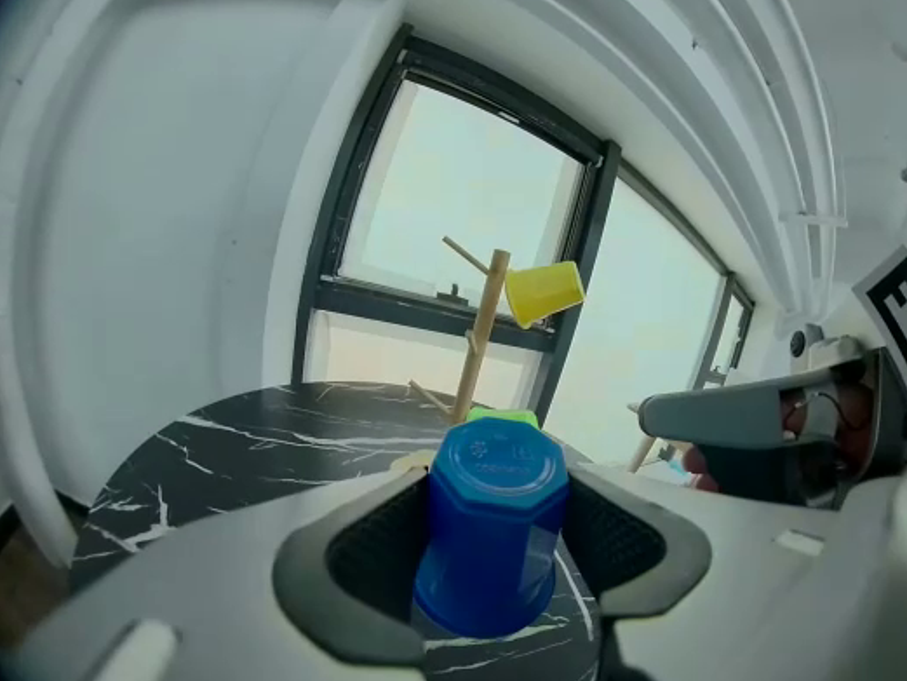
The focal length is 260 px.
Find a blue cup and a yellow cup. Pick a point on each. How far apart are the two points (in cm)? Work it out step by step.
Blue cup: pixel (498, 474), depth ≈ 9.4 cm
Yellow cup: pixel (540, 291), depth ≈ 28.0 cm
Gap across the image ≈ 11.3 cm
Depth gap = 28.0 − 9.4 = 18.6 cm
Total distance = √(gap across the image² + depth gap²) = √(11.3² + 18.6²) = 21.8 cm
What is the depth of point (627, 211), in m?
1.157
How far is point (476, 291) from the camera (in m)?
0.968
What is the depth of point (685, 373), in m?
1.828
